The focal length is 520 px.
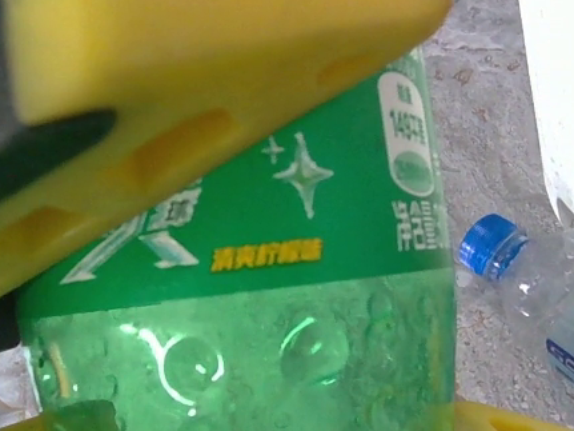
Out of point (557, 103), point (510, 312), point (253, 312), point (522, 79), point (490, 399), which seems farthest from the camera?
point (522, 79)

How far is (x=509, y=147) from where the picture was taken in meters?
0.342

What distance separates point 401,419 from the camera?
0.064 m

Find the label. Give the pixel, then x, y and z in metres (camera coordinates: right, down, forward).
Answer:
(287, 224), at (0.000, 0.001, 0.060)

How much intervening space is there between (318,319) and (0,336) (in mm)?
67

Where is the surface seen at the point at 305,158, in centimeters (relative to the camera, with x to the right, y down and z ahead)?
(0.2, -0.7, 6.1)

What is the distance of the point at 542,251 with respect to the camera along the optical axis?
244 mm

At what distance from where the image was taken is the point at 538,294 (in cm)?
23.1

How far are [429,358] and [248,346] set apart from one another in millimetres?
25

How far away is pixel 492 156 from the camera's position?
1.125ft

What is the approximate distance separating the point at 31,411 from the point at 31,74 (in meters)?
0.418

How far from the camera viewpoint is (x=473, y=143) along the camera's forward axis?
0.355 metres

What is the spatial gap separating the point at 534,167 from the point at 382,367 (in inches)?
11.96

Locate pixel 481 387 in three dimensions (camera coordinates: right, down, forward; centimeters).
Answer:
(10.1, 8.9, 26.8)

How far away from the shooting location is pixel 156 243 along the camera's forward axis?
0.060 m

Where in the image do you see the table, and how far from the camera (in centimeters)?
(486, 124), 35.9 centimeters

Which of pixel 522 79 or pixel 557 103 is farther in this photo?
pixel 522 79

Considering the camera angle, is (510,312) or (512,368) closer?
(510,312)

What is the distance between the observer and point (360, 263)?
62 millimetres
